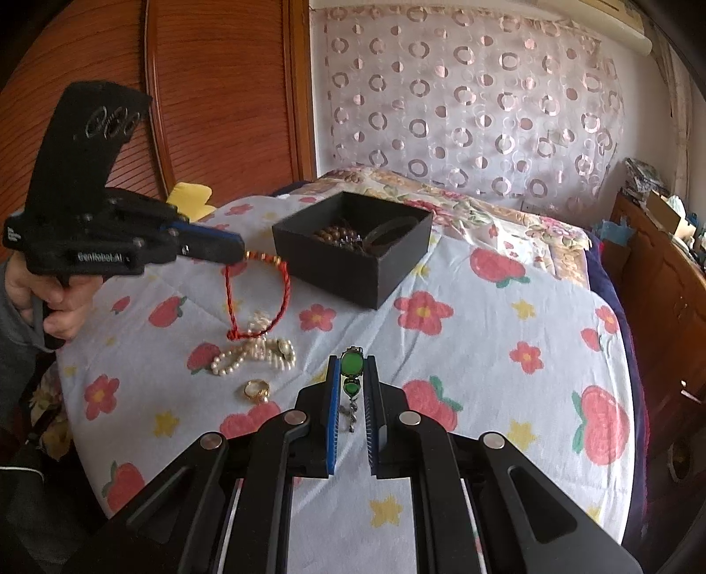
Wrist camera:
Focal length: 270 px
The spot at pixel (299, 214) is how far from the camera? 29.2 cm
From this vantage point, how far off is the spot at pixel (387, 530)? 11.3 cm
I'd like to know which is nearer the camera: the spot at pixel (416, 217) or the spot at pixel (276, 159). the spot at pixel (416, 217)
